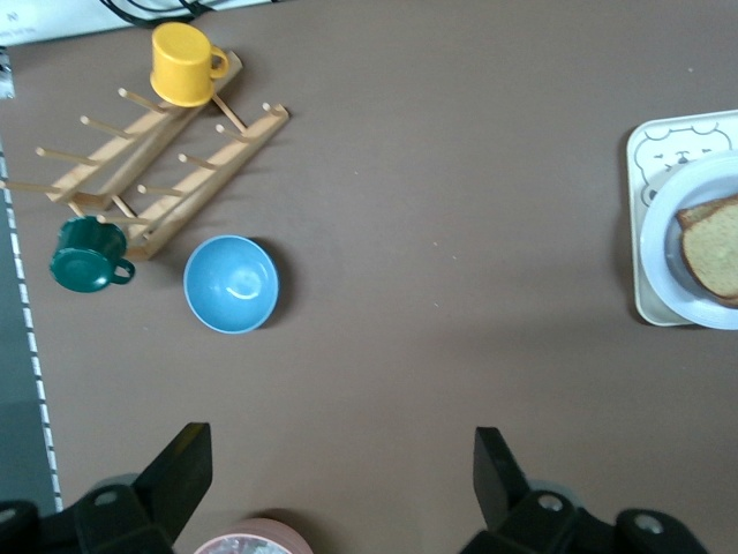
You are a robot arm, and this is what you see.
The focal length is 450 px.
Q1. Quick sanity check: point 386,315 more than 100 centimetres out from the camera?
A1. No.

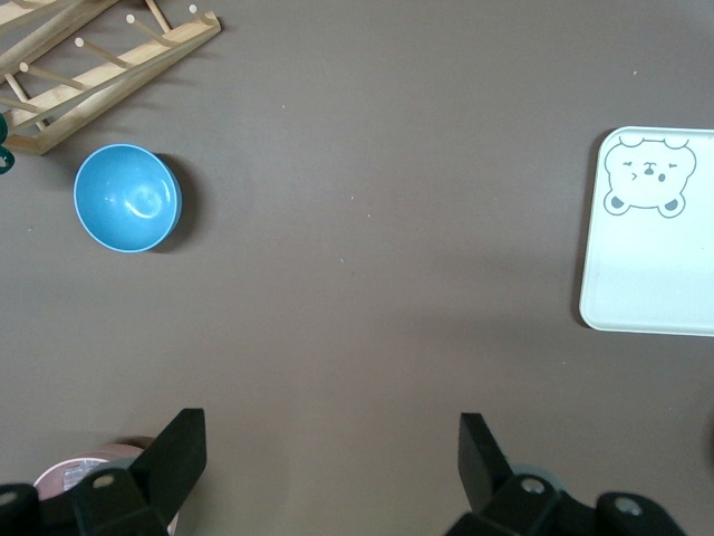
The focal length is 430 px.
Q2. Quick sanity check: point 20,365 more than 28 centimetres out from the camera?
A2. Yes.

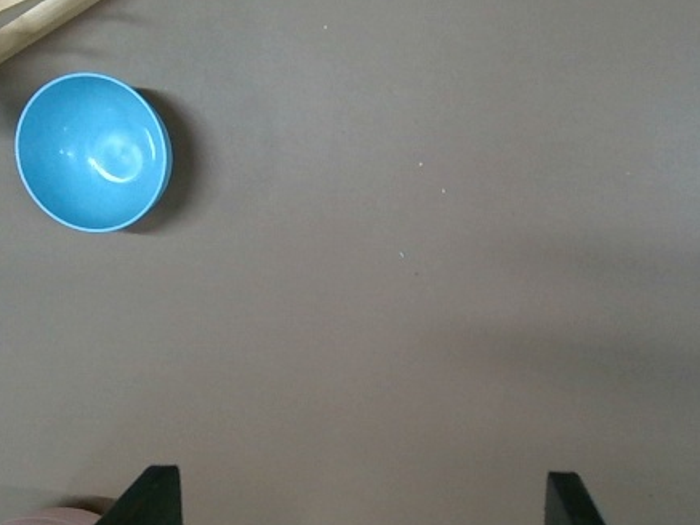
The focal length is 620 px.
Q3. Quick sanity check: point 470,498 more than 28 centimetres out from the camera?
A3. Yes.

